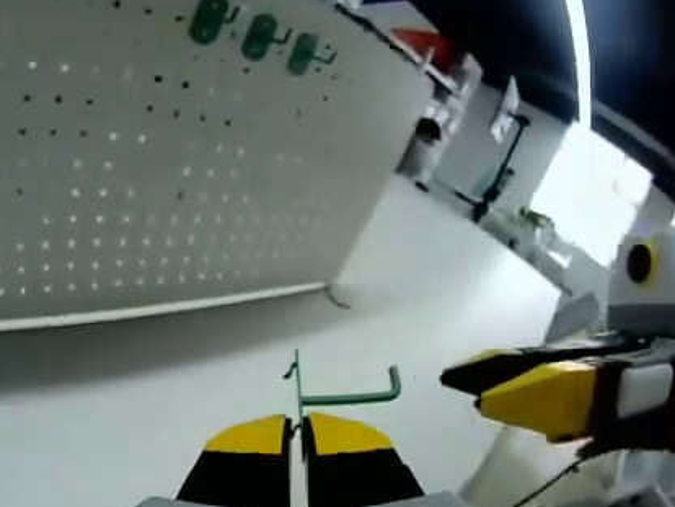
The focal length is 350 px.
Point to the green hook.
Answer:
[346,400]

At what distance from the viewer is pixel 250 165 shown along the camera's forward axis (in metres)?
0.34

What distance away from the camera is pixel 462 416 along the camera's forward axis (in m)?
0.44

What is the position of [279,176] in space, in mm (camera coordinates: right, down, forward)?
(-63, -85, 373)

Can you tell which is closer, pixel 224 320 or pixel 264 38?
pixel 264 38

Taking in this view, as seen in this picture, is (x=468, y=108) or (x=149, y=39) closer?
(x=149, y=39)

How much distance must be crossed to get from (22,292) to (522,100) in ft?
20.29

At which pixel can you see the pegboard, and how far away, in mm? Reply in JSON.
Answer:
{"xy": [90, 149], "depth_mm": 212}

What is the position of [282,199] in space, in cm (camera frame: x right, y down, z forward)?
(-6.3, -6.3, 39.8)

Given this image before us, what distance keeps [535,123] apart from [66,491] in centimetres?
603.3

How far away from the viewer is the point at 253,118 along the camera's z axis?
0.30 m

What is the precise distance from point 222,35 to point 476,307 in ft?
2.63

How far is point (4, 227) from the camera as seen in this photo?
0.18 m

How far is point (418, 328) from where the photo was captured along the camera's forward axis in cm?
60.3

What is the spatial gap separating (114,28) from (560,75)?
5.15 metres

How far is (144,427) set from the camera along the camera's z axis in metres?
0.24

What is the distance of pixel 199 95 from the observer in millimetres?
252

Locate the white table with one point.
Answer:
(8,423)

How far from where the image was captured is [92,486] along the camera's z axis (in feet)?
0.56

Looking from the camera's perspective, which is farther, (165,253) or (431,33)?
(431,33)
